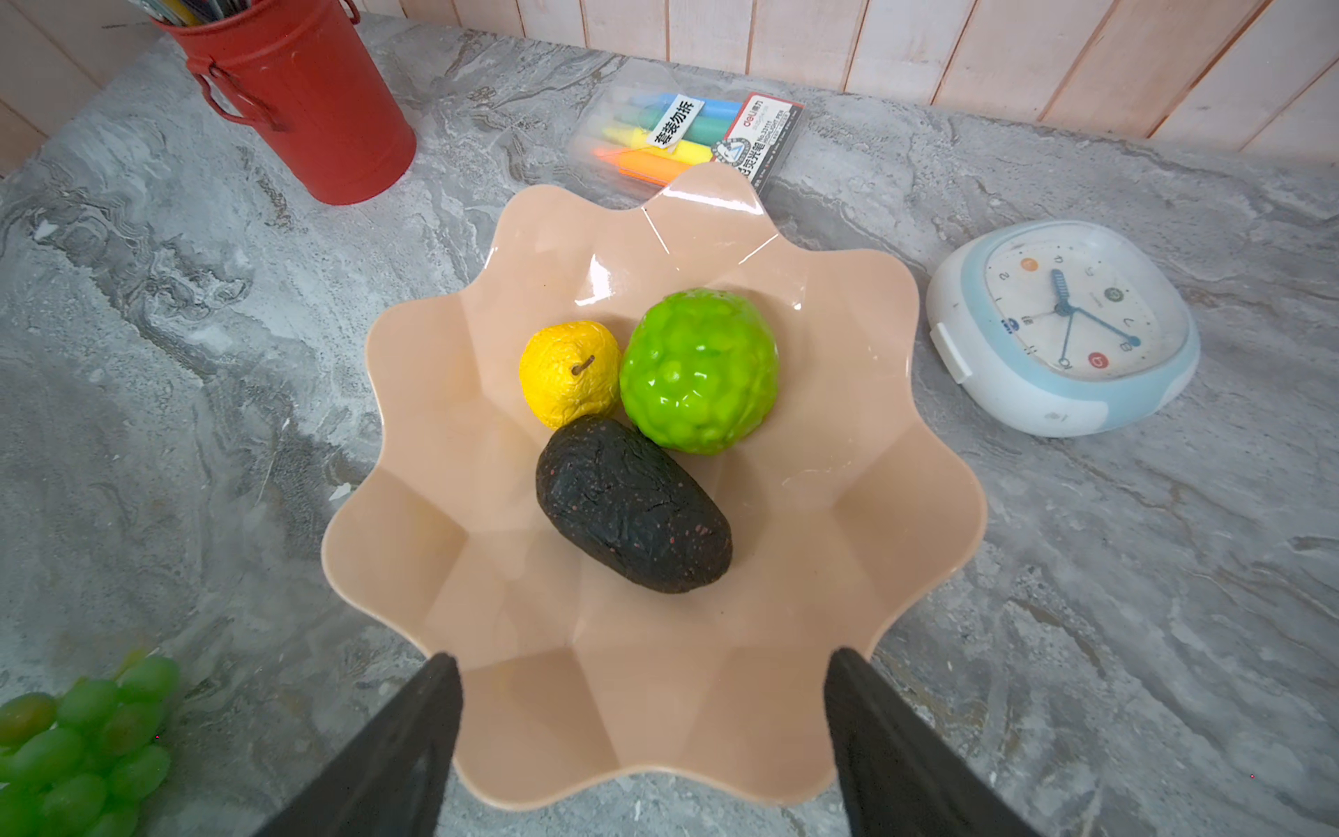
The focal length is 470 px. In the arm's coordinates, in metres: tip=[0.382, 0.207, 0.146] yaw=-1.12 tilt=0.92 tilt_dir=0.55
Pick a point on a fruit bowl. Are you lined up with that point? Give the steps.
Fruit bowl: at (616, 678)
Spot straight below the gripper: (665, 663)
Error right in the image ≈ -0.019 m
Error up in the image ≈ -0.004 m
Image right, in the arm's axes = (cos(yaw), sin(yaw)) = (cos(-1.12), sin(-1.12)) = (0.436, -0.900)
Image up, in the arm's axes = (-sin(yaw), cos(yaw)) = (0.900, 0.436)
Move = error right · image right + error up · image up = -0.019 · (0.436, -0.900) + (-0.004) · (0.900, 0.436) = (-0.012, 0.015) m
New position = tip + move = (0.382, 0.207) + (-0.012, 0.015) = (0.370, 0.222) m
Distance to move = √((-0.012)² + 0.015²) = 0.019 m
Lined up (within 0.02 m)? 0.019 < 0.02, so yes
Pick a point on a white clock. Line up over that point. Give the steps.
White clock: at (1062, 326)
Spot straight below the gripper: (665, 663)
Error right in the image ≈ 0.192 m
Error up in the image ≈ 0.131 m
Image right, in the arm's axes = (cos(yaw), sin(yaw)) = (cos(-1.12), sin(-1.12)) = (0.436, -0.900)
Image up, in the arm's axes = (-sin(yaw), cos(yaw)) = (0.900, 0.436)
Move = error right · image right + error up · image up = 0.192 · (0.436, -0.900) + 0.131 · (0.900, 0.436) = (0.202, -0.116) m
New position = tip + move = (0.382, 0.207) + (0.202, -0.116) = (0.584, 0.091) m
Distance to move = √(0.202² + (-0.116)²) = 0.233 m
Lined up to begin with (within 0.02 m)? 0.233 ≥ 0.02, so no
